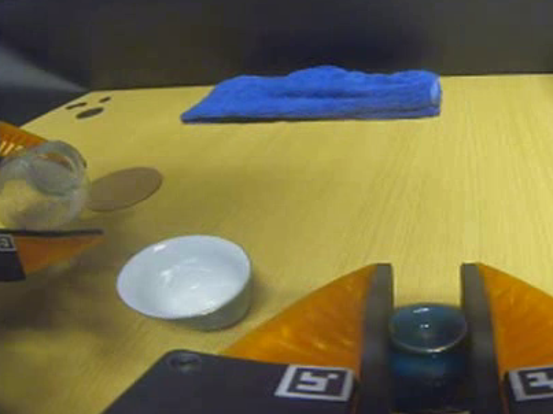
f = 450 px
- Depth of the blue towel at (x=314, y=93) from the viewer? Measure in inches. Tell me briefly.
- It's about 22.1in away.
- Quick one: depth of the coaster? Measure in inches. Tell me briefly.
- I'd estimate 18.5in.
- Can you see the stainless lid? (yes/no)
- No
